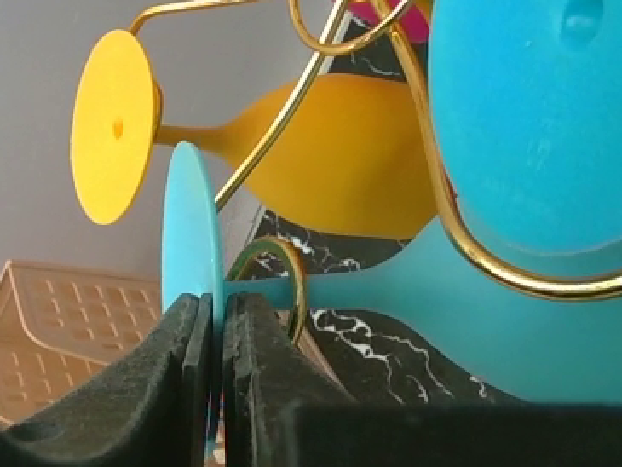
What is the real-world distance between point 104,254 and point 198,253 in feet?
1.785

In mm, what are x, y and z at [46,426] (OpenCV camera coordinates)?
(-29, 21, 72)

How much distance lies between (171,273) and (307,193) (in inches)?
5.11

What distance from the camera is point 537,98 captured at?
0.368ft

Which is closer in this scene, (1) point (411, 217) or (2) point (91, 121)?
(2) point (91, 121)

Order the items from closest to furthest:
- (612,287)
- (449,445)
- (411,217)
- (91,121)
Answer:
(449,445) → (612,287) → (91,121) → (411,217)

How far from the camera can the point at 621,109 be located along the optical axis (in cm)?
10.1

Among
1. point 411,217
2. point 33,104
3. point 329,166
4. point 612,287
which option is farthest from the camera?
point 33,104

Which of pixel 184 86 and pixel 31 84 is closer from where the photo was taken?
pixel 31 84

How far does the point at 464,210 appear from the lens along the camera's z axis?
129 millimetres

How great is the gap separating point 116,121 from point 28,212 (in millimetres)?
391

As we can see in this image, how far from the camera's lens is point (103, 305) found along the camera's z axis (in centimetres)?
50.2

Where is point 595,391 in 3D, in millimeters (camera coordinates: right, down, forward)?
(63, 35, 154)

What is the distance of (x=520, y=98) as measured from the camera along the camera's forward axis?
0.375 feet

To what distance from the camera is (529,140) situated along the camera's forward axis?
0.112 meters

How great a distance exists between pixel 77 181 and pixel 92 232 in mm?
387

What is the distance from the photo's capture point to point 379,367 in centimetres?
56.8

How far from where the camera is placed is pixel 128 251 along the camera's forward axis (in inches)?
26.67

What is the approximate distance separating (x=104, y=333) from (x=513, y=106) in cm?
42.0

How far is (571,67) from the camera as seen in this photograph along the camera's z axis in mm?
108

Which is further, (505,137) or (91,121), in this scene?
(91,121)

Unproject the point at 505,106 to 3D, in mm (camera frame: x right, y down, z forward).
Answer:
(33, -21, 116)
